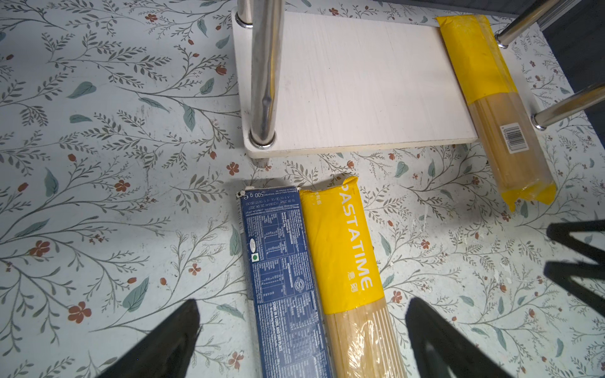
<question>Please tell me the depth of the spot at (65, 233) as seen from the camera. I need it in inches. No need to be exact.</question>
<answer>9 in</answer>
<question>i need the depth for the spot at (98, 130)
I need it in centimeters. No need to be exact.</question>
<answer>26 cm</answer>
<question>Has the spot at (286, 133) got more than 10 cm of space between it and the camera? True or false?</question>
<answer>true</answer>
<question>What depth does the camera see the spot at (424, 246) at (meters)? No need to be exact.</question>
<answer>0.32 m</answer>
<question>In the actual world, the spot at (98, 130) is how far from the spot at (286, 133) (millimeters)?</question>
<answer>235 mm</answer>
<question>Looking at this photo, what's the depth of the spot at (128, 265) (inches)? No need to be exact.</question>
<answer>9 in</answer>
